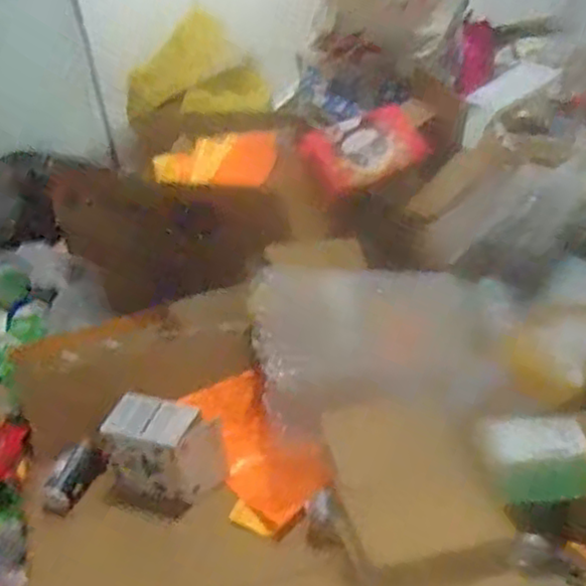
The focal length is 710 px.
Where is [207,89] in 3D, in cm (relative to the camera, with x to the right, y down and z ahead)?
(-24.4, -58.7, 203.4)

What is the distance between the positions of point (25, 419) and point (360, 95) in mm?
1291

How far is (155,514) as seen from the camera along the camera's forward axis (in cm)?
114.9

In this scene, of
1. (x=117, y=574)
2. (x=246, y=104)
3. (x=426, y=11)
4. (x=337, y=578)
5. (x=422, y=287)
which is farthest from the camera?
(x=246, y=104)

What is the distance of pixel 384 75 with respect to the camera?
196.4cm

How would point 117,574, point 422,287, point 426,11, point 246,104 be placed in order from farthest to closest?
point 246,104, point 426,11, point 422,287, point 117,574

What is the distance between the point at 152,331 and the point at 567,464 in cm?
72.2

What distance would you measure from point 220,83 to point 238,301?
3.296ft

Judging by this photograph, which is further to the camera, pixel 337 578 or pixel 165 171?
pixel 165 171

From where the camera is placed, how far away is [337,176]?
4.681 ft

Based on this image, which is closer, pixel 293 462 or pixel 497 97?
pixel 293 462

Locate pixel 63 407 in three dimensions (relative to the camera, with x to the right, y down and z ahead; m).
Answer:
(-0.397, 0.198, 1.241)

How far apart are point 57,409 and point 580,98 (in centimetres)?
182.8

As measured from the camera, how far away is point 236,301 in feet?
4.255

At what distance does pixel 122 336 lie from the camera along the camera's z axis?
4.185 feet

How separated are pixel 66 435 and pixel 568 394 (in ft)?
2.751

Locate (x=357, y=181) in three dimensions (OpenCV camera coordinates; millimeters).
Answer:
(132, -226, 1431)

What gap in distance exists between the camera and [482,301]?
51.71 inches

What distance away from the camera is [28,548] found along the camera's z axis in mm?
1120

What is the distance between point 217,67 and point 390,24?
0.505m

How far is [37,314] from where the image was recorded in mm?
1485

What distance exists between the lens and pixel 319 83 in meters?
2.188

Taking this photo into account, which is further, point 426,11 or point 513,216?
point 426,11
